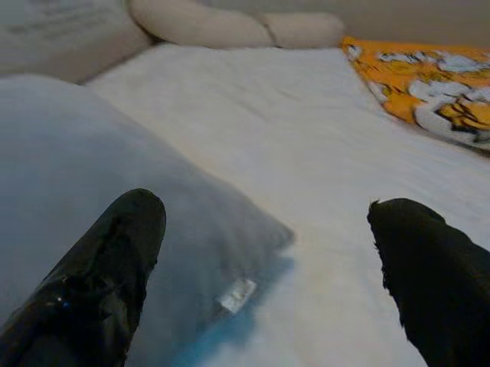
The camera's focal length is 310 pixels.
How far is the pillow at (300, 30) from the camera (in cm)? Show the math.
Real size ≈ 25.2 cm
Edge pixels: (269, 30), (343, 30)
Size in the image = 343 - 269 = 74 px
Distance from the camera = focal length * real size / size in the image = 310 * 25.2 / 74 = 105.6 cm
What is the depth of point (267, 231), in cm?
25.6
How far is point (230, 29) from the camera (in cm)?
103.8
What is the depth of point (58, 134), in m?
0.239
